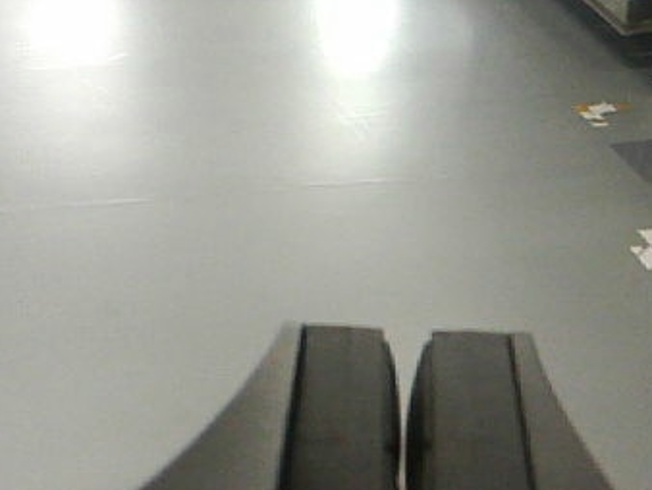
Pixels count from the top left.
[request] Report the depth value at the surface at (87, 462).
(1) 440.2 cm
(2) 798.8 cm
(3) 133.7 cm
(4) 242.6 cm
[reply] 3
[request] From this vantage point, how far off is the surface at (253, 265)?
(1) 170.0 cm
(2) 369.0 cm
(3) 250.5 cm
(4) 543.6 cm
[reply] 1
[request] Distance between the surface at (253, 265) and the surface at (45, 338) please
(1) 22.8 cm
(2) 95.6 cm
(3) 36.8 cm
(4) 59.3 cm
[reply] 3
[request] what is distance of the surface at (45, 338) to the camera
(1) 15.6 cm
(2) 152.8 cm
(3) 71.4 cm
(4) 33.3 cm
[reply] 2
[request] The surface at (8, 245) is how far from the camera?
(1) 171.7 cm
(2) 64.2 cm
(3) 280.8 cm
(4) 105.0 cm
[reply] 1
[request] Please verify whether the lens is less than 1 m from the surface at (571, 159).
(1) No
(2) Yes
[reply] 1
